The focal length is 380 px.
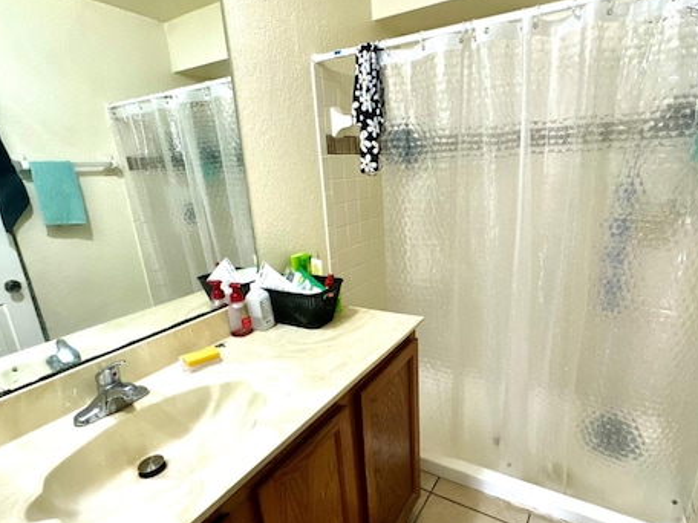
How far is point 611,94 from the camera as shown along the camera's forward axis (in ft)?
3.57

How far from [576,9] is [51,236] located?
148 centimetres

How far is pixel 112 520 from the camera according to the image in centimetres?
59

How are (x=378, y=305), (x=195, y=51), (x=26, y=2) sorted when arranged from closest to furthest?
(x=26, y=2) < (x=195, y=51) < (x=378, y=305)

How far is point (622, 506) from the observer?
133cm

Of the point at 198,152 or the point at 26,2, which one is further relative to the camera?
the point at 198,152

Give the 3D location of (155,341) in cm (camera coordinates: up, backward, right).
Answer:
(-22, -106, -52)

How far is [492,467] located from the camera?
160 centimetres

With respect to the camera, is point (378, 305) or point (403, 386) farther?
point (378, 305)

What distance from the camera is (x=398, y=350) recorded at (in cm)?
117

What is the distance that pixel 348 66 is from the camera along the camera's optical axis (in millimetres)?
1677

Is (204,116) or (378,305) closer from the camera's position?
(204,116)

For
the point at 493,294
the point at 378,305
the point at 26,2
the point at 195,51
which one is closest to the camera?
the point at 26,2

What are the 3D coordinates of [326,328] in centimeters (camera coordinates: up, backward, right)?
(-23, -125, -6)

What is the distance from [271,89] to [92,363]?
1005 millimetres

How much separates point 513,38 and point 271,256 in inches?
42.2

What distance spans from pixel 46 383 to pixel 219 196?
2.25ft

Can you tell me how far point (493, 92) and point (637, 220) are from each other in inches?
24.5

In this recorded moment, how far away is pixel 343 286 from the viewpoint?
5.43 ft

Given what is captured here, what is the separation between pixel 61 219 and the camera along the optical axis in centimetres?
93

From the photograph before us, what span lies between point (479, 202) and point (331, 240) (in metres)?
0.63

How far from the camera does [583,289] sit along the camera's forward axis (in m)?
1.25

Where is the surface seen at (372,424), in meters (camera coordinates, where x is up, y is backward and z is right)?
(-0.47, -1.04, 0.07)
